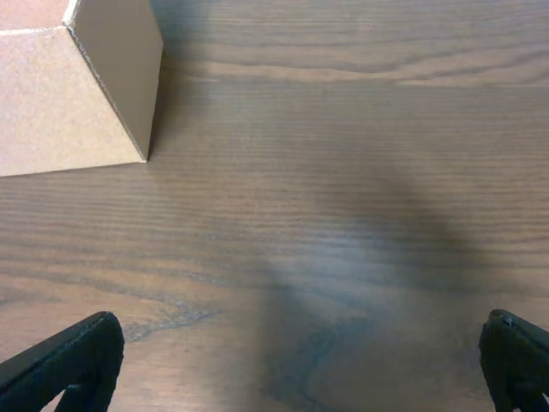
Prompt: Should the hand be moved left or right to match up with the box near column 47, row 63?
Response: left

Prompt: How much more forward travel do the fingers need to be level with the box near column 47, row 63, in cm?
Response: 11.9

